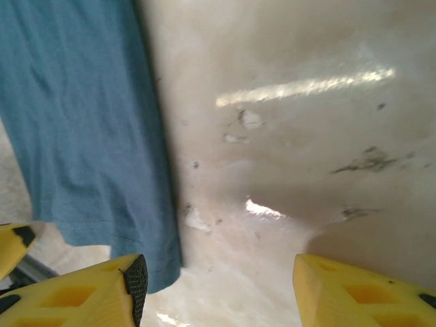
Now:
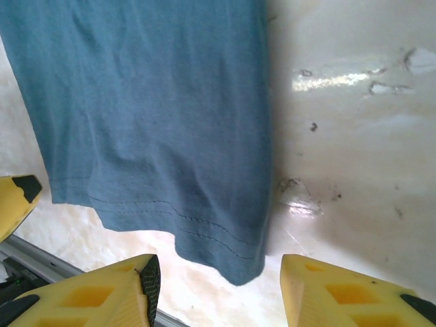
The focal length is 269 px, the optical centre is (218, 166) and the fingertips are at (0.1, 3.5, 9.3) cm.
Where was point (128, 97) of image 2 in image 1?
[73, 135]
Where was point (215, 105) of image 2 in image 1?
[128, 145]
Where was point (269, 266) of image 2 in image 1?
[185, 276]
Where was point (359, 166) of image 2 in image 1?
[227, 197]
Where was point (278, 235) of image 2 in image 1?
[188, 251]
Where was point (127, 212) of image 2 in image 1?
[80, 229]
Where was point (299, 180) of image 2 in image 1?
[194, 207]
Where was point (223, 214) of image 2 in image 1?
[142, 234]
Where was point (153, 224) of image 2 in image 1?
[102, 240]
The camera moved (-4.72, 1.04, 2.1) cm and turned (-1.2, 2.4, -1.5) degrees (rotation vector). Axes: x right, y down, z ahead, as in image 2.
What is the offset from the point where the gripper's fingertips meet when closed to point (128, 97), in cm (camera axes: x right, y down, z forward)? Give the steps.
Same point in image 1: (73, 135)
Lens distortion: small
Corrected for the turn = (73, 135) rotated by (1.2, -2.4, 1.5) degrees = (59, 124)
Parallax in x = 59 - 128 = -69 px
Pixels from centre = 59 - 218 = -159 px
Depth = (focal length * move right - pixels from centre * move ahead) / parallax = (269 * (-4.72) - (-159) * 2.1) / (-69) = (-1269.68 - (-333.9)) / (-69) = -935.78 / (-69) = 13.6 cm
Right of the camera = (x - centre x) * depth / focal length = (128 - 218) * 13.6 / 269 = -4.6 cm
Down from the camera = (y - centre y) * depth / focal length = (97 - 166) * 13.6 / 269 = -3.5 cm
Offset = (right, down, depth) - fingertips = (-4.6, -3.5, 13.6) - (0.1, 3.5, 9.3) = (-4.7, -7.0, 4.3) cm
Between the fingers? no
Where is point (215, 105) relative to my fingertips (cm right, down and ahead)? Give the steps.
Same point in image 1: (128, 145)
Lens distortion: small
Corrected for the turn = (128, 145) rotated by (1.2, -2.4, 1.5) degrees = (116, 136)
Parallax in x = 116 - 215 = -99 px
Pixels from centre = 116 - 218 = -102 px
Depth = (focal length * move right - pixels from centre * move ahead) / parallax = (269 * (-4.72) - (-102) * 2.1) / (-99) = (-1269.68 - (-214.2)) / (-99) = -1055.48 / (-99) = 10.7 cm
Right of the camera = (x - centre x) * depth / focal length = (215 - 218) * 10.7 / 269 = -0.1 cm
Down from the camera = (y - centre y) * depth / focal length = (105 - 166) * 10.7 / 269 = -2.4 cm
Offset = (right, down, depth) - fingertips = (-0.1, -2.4, 10.7) - (0.1, 3.5, 9.3) = (-0.2, -5.9, 1.4) cm
Between the fingers? no
